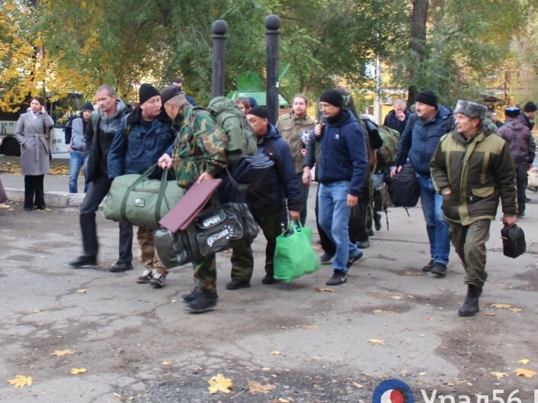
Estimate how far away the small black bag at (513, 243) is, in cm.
621.5
